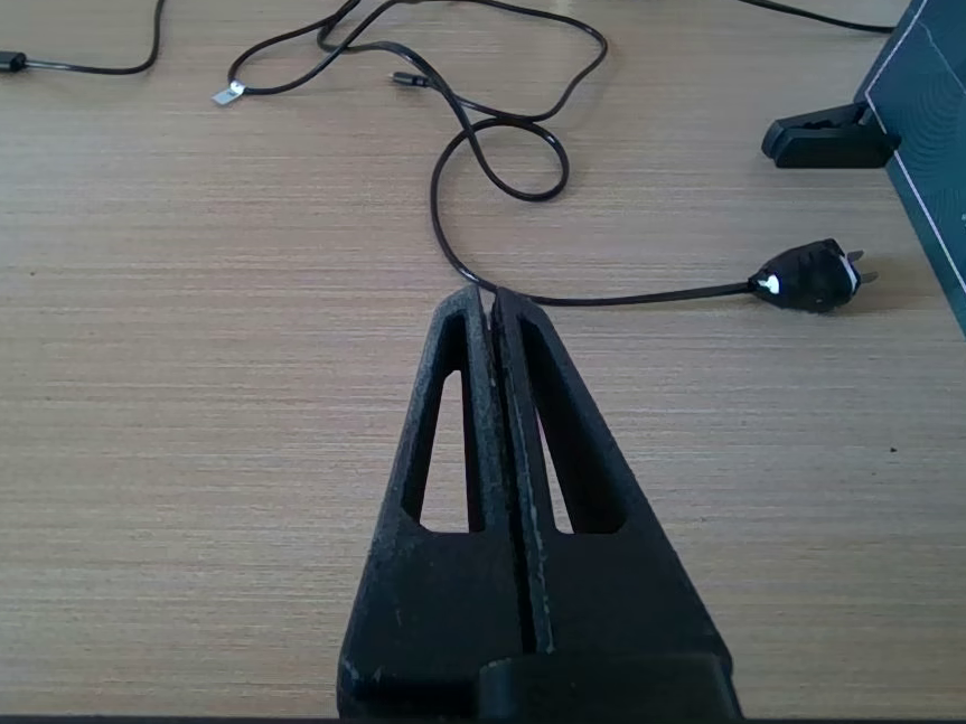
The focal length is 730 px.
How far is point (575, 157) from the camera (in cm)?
39.9
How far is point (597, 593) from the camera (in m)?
0.074
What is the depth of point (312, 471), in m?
0.295
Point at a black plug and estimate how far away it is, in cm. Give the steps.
Location: (809, 281)
Edges: (798, 247), (826, 311)
Apparent size = √((826 - 798)² + (311 - 247)²) = 70 px
Physical size ≈ 3.3 cm
Depth = focal length · physical size / apparent size = 730 · 3.3 / 70 = 34.4 cm
